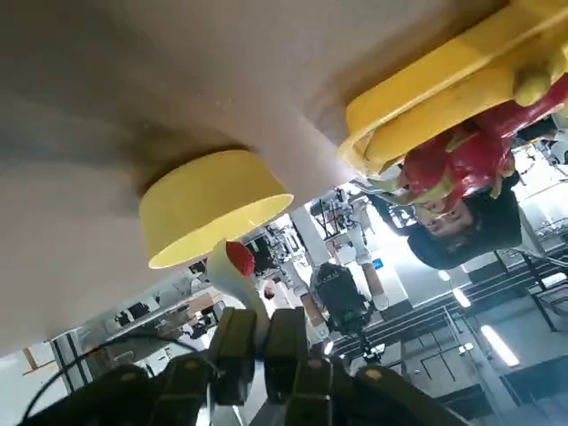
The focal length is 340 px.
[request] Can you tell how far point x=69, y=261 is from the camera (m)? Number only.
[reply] 0.309
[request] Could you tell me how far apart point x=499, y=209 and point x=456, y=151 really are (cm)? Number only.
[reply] 91.3
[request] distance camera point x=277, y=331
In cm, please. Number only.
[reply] 12.8
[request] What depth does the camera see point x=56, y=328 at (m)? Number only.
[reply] 0.658
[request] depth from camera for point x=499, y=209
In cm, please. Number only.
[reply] 109.4
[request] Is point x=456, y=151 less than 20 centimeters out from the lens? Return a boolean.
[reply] false
